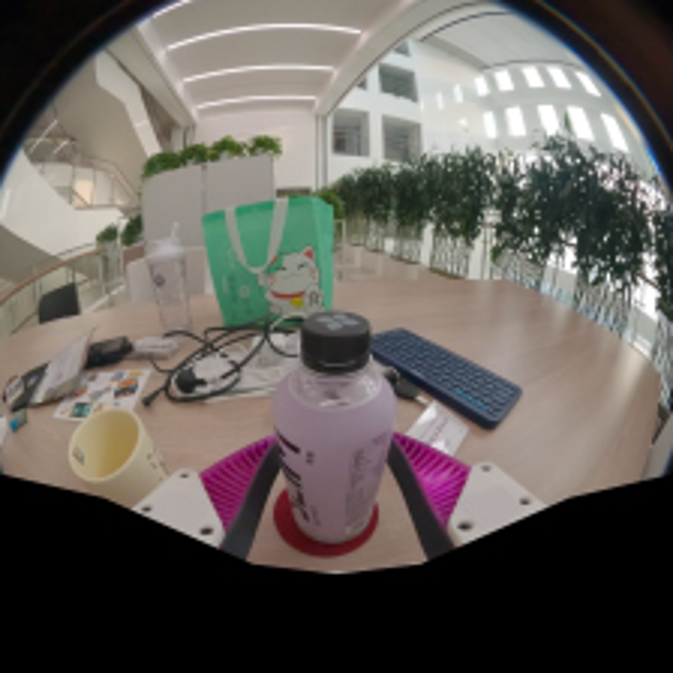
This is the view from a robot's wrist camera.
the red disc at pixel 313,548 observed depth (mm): 151
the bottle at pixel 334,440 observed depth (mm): 96
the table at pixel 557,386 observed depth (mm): 324
